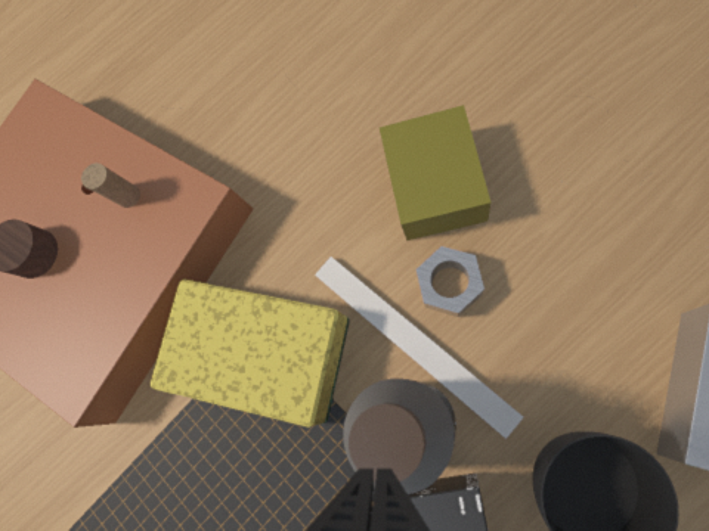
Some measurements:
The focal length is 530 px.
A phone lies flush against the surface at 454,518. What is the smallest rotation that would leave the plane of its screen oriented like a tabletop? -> approximately 0 degrees
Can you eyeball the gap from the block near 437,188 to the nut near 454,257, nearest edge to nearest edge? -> approximately 1.5 cm
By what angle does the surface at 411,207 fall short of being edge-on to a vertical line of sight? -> approximately 90 degrees
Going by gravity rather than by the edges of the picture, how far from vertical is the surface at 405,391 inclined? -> approximately 26 degrees
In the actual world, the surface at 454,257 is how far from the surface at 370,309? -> approximately 6.5 cm
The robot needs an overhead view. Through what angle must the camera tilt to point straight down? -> approximately 18 degrees
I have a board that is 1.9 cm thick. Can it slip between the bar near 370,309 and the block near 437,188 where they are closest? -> yes
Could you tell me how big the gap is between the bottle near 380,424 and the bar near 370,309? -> approximately 0.4 cm
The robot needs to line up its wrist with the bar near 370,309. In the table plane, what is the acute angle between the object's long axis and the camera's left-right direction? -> approximately 41 degrees
